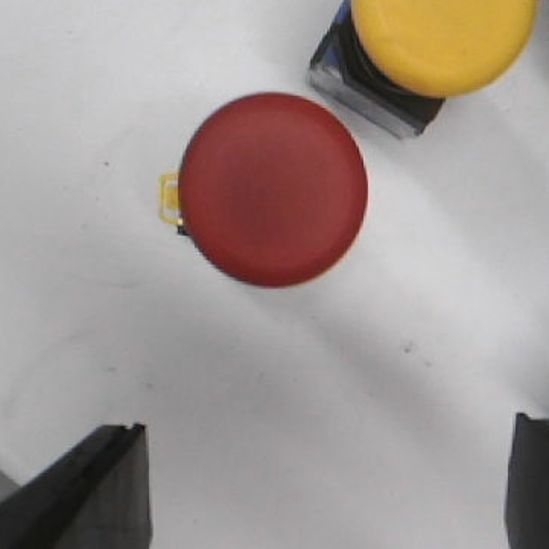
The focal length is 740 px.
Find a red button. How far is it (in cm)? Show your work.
Pixel: (271, 177)
Edge pixels: (273, 93), (273, 285)
Span in pixels = 285 - 93 = 192 px
True span ~ 3.8 cm
Distance = focal length * true span / span in pixels = 740 * 3.8 / 192 = 14.6 cm
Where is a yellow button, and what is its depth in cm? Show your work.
Pixel: (443, 29)
Edge pixels: (358, 32), (529, 32)
Span in pixels = 529 - 358 = 171 px
True span ~ 3.5 cm
Distance = focal length * true span / span in pixels = 740 * 3.5 / 171 = 15.1 cm
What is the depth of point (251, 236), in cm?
14.9
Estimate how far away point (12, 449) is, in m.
0.22
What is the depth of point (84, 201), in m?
0.22
